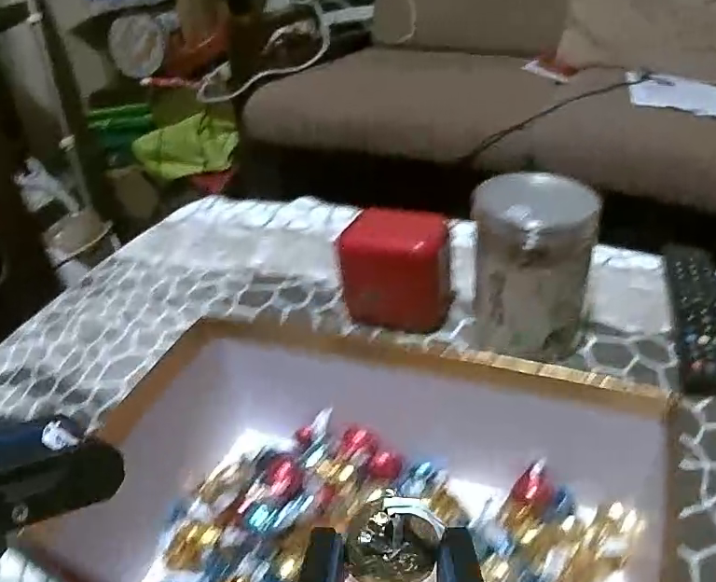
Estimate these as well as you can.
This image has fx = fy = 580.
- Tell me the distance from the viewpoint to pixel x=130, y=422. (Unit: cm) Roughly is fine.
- roughly 27 centimetres
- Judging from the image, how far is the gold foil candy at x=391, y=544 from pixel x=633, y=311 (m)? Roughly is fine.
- roughly 0.38 metres
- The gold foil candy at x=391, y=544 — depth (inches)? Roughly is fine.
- roughly 5 inches
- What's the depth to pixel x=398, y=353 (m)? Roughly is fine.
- roughly 0.28 metres
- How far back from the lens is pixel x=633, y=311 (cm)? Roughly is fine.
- roughly 43 centimetres
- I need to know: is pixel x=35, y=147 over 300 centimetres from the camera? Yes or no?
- no
